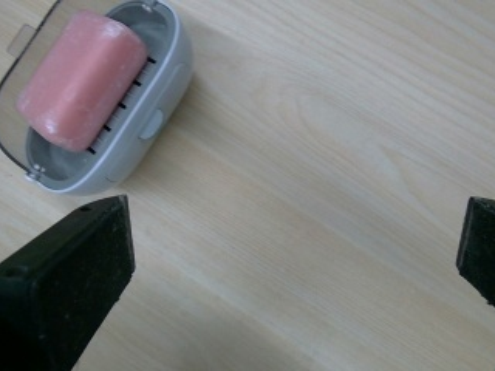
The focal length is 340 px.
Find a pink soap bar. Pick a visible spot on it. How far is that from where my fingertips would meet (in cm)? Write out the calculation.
Where the fingertips would meet: at (292, 204), depth ≈ 11.2 cm
Pink soap bar: at (92, 65), depth ≈ 18.4 cm
Ahead = object depth - fingertip depth = 18.4 - 11.2 = 7.2 cm
Right of the fingertips ≈ -10.4 cm
Down from the fingertips ≈ -7.2 cm
Distance = √(ahead² + right² + down²) = √(7.2² + (-10.4)² + (-7.2)²) = 14.6 cm
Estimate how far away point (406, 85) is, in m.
0.243
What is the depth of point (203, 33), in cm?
24.9
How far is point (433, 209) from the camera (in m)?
0.239
